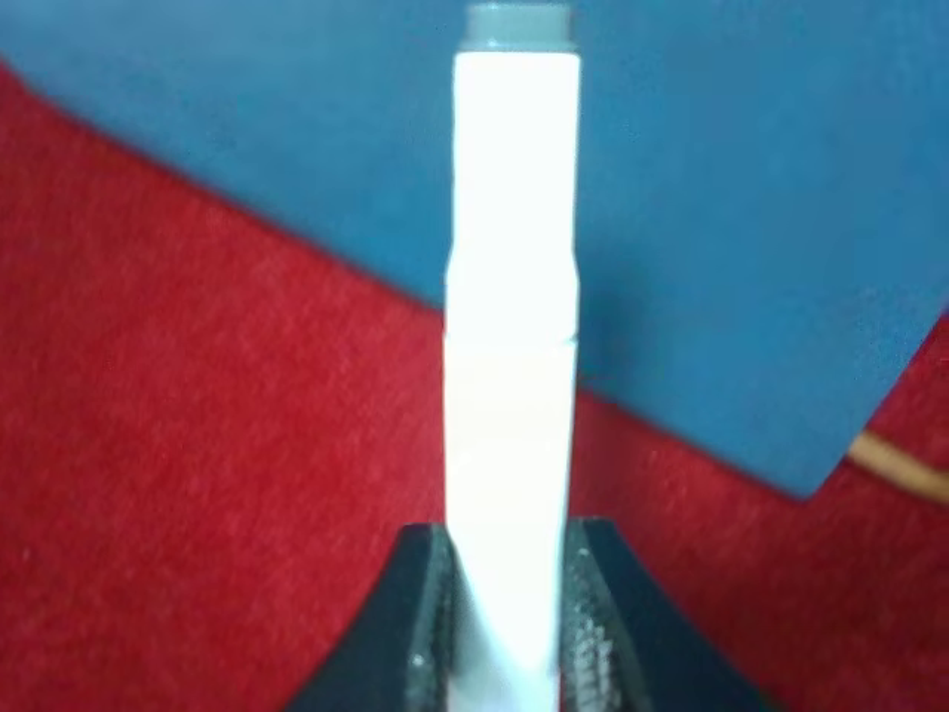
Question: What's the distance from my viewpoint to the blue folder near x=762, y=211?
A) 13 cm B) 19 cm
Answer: B

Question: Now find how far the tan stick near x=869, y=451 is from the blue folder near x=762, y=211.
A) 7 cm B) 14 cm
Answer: A

